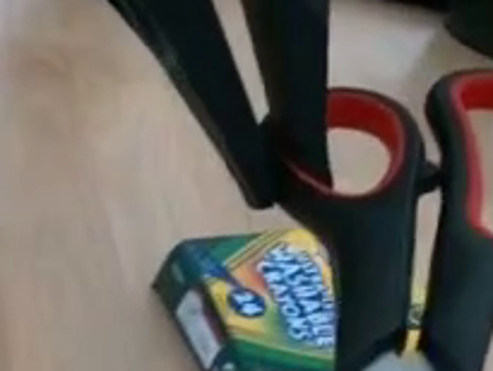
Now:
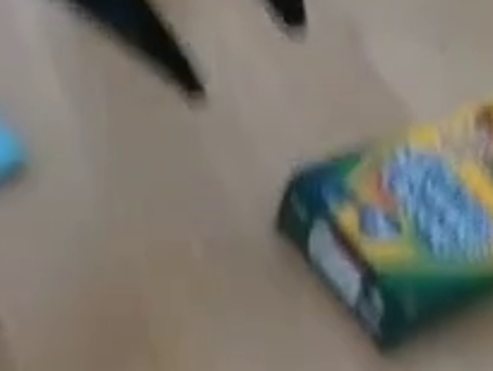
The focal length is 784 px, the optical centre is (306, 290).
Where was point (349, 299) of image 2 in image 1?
[205, 362]
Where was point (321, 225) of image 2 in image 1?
[194, 292]
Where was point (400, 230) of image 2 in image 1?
[264, 312]
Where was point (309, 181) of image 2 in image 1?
[191, 252]
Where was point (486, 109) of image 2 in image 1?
hidden
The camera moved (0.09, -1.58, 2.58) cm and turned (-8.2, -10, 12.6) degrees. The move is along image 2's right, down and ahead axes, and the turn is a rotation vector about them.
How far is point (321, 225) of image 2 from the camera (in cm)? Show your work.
Same point in image 1: (194, 292)
Lens distortion: small
Without the rotation = (194, 292) rotated by (8.2, 10, -12.6) degrees = (321, 190)
Parallax in y = 190 - 225 = -35 px
Pixels from centre = 190 - 290 = -100 px
Depth = (focal length * move down - pixels from centre * move ahead) / parallax = (784 * (-1.58) - (-100) * 2.58) / (-35) = (-1238.72 - (-258)) / (-35) = -980.72 / (-35) = 28.0 cm
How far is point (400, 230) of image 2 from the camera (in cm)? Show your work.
Same point in image 1: (264, 312)
Lens distortion: small
Without the rotation = (264, 312) rotated by (8.2, 10, -12.6) degrees = (394, 193)
Parallax in y = 193 - 230 = -37 px
Pixels from centre = 193 - 290 = -97 px
Depth = (focal length * move down - pixels from centre * move ahead) / parallax = (784 * (-1.58) - (-97) * 2.58) / (-37) = (-1238.72 - (-250.26)) / (-37) = -988.46 / (-37) = 26.7 cm
